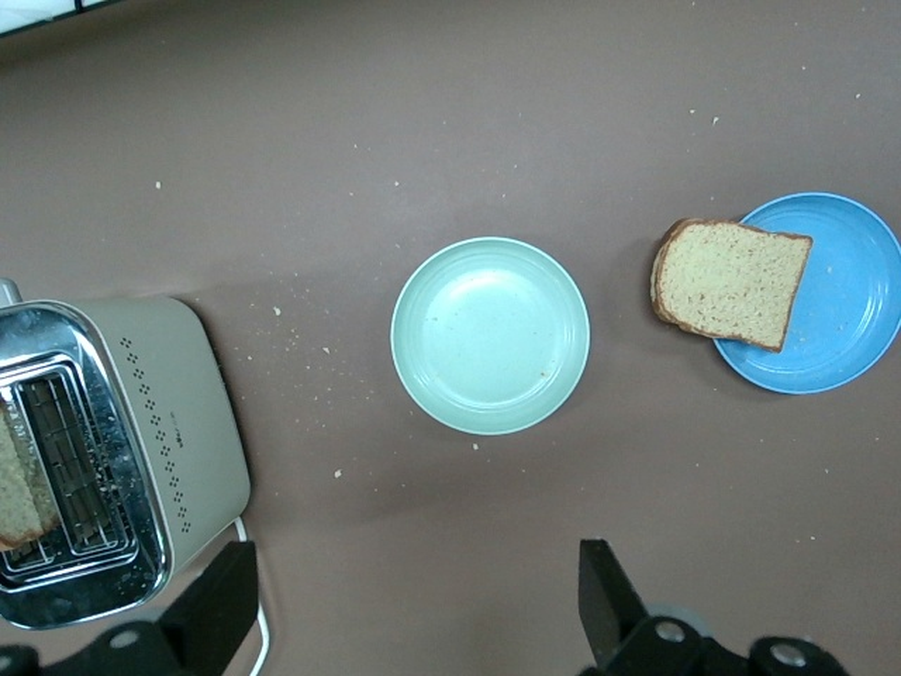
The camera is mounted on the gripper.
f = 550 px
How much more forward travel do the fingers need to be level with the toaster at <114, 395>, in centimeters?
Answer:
For the fingertips to be even with the toaster at <114, 395>, the arm must advance 23.6 centimeters.
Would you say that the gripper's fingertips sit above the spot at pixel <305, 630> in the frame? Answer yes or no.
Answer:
Yes.
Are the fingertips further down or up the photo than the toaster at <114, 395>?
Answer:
In the photo, the fingertips appear further down.
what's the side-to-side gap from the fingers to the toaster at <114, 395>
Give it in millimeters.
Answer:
The lateral move that lines the hand up with the toaster at <114, 395> is 242 millimeters left.
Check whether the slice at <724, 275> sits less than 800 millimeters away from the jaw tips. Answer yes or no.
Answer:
Yes.
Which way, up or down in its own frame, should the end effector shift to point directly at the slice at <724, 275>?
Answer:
To aim directly at the slice at <724, 275>, the end effector must shift, in its own frame, up.
